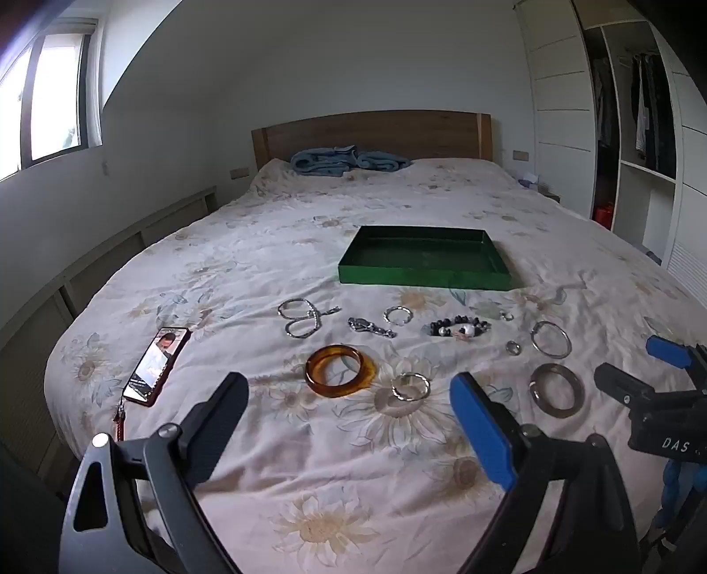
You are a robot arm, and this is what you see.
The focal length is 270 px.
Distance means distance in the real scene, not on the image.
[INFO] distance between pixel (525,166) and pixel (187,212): 277.3 centimeters
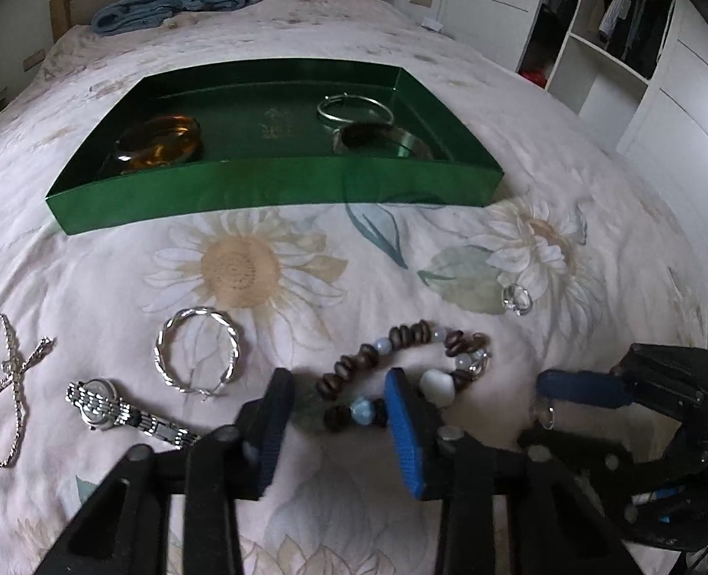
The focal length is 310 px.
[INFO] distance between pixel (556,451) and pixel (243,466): 12.2 centimeters
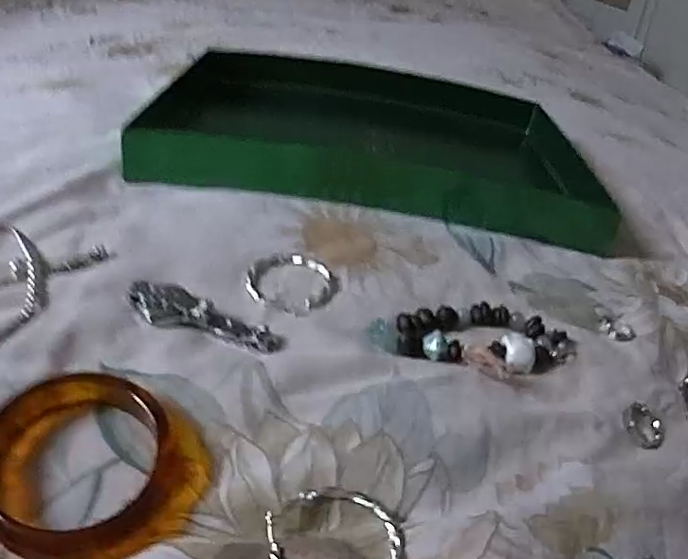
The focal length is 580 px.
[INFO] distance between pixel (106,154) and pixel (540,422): 30.5 centimeters
